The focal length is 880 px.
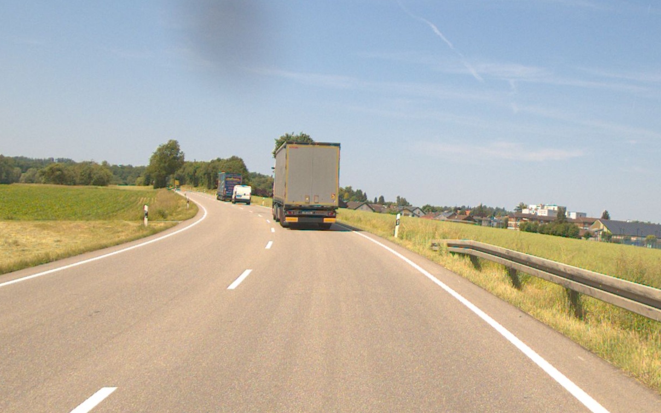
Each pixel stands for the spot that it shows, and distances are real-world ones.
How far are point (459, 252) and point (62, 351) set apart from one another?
46.4ft

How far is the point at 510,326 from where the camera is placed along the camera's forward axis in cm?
1086

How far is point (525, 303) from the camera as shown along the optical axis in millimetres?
13031

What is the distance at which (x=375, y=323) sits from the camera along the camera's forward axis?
1120cm

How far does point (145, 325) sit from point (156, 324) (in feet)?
0.51

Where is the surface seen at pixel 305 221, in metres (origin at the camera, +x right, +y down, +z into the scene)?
(-1.13, 0.66, 40.78)

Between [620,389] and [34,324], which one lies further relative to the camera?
[34,324]

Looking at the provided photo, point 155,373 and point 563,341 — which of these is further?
point 563,341

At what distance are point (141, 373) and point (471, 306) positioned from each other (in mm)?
6248

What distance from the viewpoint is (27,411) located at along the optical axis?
21.8 ft

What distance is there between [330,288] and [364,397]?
27.9 feet

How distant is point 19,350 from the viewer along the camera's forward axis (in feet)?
29.8

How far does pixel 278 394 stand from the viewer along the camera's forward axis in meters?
7.10

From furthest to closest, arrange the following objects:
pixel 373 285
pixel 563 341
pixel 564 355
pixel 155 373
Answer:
pixel 373 285 > pixel 563 341 > pixel 564 355 > pixel 155 373

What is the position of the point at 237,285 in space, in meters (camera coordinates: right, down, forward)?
(-1.66, 1.34, 15.96)

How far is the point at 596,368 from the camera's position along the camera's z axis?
8.07m

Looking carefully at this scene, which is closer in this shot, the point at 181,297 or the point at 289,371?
the point at 289,371

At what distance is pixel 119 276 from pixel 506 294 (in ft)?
25.2

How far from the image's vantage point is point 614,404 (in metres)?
6.73

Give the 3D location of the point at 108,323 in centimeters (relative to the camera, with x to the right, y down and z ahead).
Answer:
(-273, 137, 1109)

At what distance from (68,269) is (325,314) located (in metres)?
8.43

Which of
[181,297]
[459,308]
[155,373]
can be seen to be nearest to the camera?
[155,373]

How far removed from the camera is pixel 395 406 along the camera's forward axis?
669 cm
